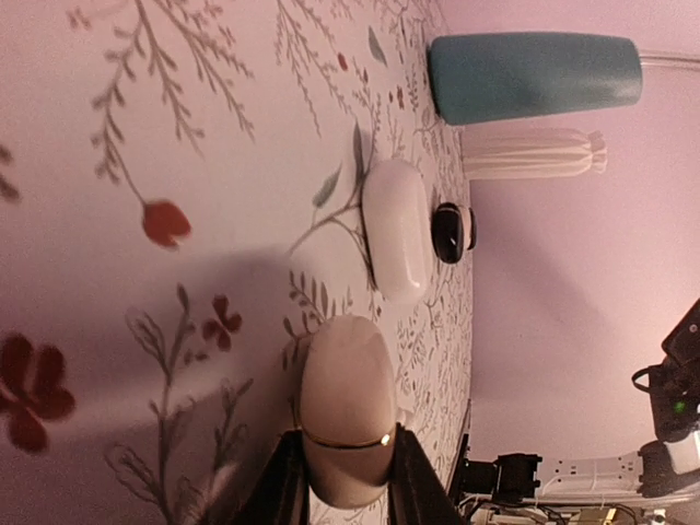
Estimate depth: pixel (193, 406). Report lengths in millimetres. Roughly is fine. Number only.
69
how far pixel (616, 74) from pixel (335, 289)
Report lengths in millimetres. Roughly is fine. Number only.
335
I'd like the distance from the camera to pixel (422, 112). Report lengths in millimetres. Roughly is fine. Number only.
289
From the camera's point of view, is pixel (282, 413) or pixel (88, 312) farther away?
pixel (282, 413)
If I'm looking through this camera, how far away is pixel (154, 380)? Report lengths in millimetres. Roughly is fine. Number only.
61
depth of pixel (616, 74) relative to pixel (335, 289), how much more
Report lengths in millimetres. Roughly is fine. Number only.
122
In three-dimensional space, how far apart are pixel (282, 413) and pixel (193, 406)? Report lengths in millimetres. Roughly is fine. Number only.
36
